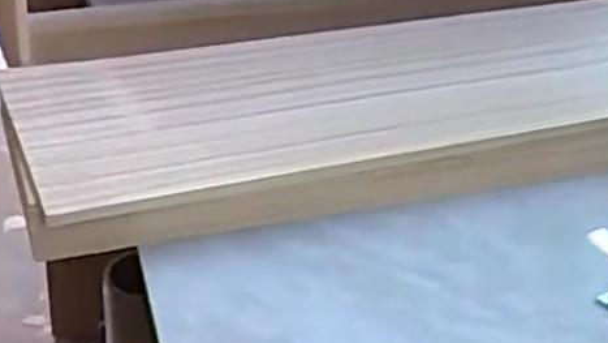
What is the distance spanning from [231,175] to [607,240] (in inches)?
9.70

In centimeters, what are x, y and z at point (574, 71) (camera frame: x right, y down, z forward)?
(21.0, -7.8, 73.8)

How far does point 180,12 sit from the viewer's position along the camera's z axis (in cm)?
93.3

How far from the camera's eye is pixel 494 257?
58.5cm

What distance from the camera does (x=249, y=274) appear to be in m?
0.553

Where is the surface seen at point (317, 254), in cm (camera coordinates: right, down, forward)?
(0.8, 5.2, 57.7)

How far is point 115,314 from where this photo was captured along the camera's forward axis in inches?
37.18

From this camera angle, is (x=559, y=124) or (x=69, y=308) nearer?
(x=559, y=124)

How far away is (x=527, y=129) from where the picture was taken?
650 mm

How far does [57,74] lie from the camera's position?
656 millimetres

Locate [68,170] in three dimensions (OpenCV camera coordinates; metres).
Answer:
(-0.142, -0.001, 0.545)

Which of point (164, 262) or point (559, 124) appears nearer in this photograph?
point (164, 262)

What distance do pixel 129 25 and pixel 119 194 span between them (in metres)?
0.391

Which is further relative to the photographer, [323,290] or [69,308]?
[69,308]

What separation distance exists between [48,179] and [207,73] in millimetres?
172

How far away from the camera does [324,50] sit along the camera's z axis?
72.6 cm

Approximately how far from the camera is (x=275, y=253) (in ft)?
1.887

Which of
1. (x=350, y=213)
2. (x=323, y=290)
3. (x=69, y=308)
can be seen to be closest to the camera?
(x=323, y=290)

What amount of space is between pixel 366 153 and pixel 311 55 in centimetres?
14.6

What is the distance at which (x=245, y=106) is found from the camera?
2.082ft

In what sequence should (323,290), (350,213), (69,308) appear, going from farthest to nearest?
(69,308)
(350,213)
(323,290)

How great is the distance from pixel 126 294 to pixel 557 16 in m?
0.488

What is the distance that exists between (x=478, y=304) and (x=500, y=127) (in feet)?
0.493
